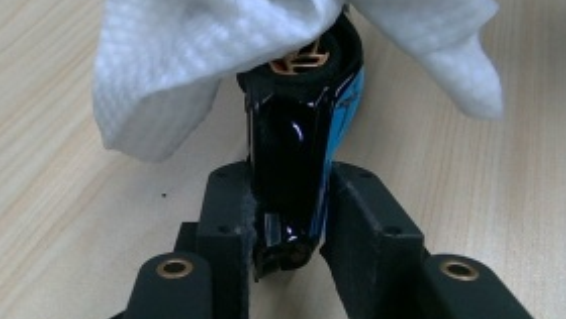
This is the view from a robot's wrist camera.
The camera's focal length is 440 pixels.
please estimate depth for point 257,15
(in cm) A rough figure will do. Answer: Somewhere near 8 cm.
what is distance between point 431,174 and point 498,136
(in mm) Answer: It comes to 34 mm.
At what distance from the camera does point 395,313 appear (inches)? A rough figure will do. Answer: Maybe 3 in.
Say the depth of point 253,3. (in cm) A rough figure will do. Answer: Point 253,3 sits about 9 cm away.
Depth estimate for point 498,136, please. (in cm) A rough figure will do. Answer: The camera is 17 cm from point 498,136.
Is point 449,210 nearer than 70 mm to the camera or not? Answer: nope
